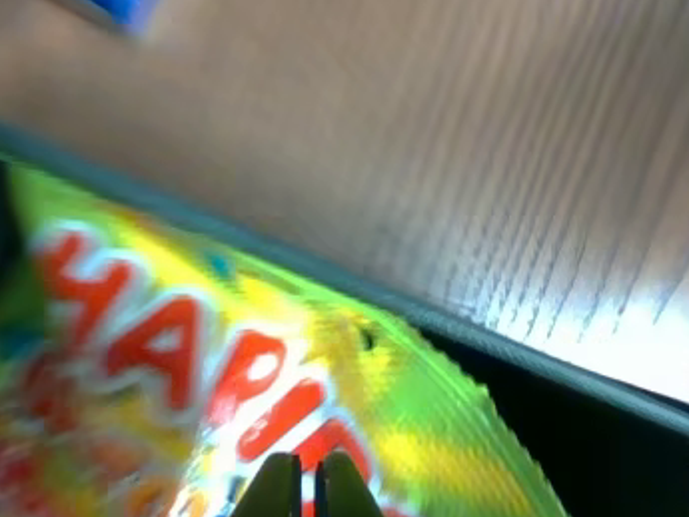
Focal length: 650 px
The bag located at (180, 376) is how far from the camera? Measure in cm. No need to be exact. 12 cm.
Depth-wise, which is further back, point (628, 132) or point (458, 416)? Point (628, 132).
Depth-wise, how much farther is point (294, 200) than point (292, 364)? Measure in cm. No need to be exact. 3 cm.
Depth check: is point (436, 412) in front of point (438, 168) from the camera's point of view? Reply YES or NO. YES.
How far away from the viewer does point (670, 54) sit? Measure in cm. No need to be exact. 18 cm.
how far is point (438, 168) from the bag located at (180, 376) in real life
Measure in cm. No need to be exact. 8 cm.
Work out how far point (458, 416) is from point (670, 54). Measure in cm. No need to be exact. 13 cm.
